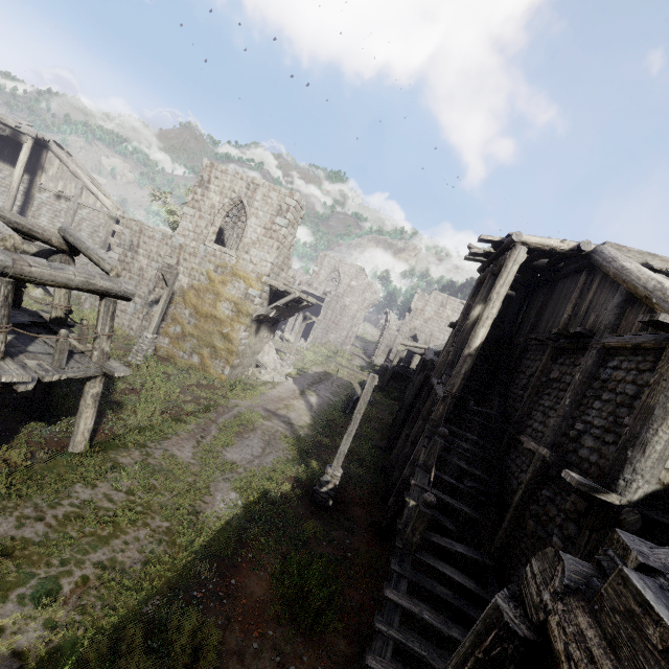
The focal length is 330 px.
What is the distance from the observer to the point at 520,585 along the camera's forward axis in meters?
2.94

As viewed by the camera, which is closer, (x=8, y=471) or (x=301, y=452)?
(x=8, y=471)

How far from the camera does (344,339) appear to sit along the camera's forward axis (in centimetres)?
4253

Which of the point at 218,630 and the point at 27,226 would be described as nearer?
the point at 218,630

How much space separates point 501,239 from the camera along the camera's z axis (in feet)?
36.3

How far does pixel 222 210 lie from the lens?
62.2 ft

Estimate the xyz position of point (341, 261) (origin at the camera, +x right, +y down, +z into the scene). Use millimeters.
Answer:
(863, -9230, 42500)

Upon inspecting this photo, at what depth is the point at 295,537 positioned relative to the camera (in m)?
9.45

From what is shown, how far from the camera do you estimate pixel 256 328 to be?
20531 mm

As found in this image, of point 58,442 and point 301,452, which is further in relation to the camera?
point 301,452

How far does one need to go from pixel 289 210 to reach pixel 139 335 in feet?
37.2

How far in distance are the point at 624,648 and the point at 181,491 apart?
9808 millimetres

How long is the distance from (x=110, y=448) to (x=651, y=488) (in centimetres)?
1256

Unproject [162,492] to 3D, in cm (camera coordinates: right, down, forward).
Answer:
(-464, 428, 903)

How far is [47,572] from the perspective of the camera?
602 centimetres

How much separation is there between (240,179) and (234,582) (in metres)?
18.5

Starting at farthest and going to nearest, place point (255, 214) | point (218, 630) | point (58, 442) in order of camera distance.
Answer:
point (255, 214) > point (58, 442) > point (218, 630)

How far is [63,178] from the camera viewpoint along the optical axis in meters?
23.8

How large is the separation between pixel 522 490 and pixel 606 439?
94.9 inches

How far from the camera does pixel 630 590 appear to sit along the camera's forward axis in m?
2.00

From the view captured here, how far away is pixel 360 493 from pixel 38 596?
969cm

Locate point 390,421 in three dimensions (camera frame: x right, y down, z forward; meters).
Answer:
(3.89, 6.08, 23.30)

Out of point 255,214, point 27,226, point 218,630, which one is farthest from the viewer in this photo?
point 255,214
